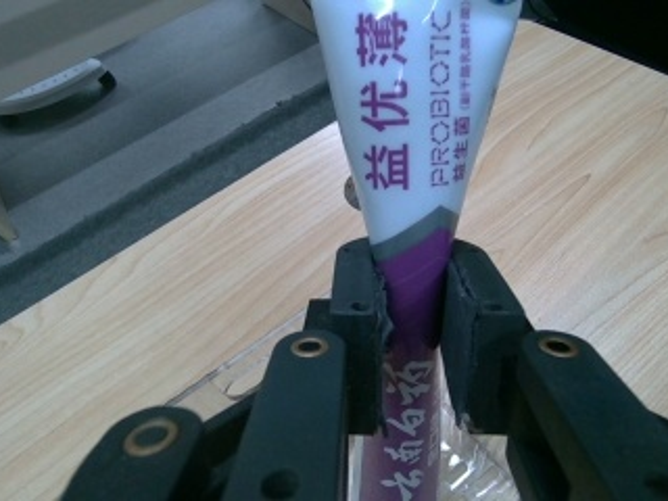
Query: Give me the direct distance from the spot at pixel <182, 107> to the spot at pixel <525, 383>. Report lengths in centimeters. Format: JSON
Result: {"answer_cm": 157.9}
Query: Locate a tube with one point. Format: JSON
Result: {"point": [420, 157]}
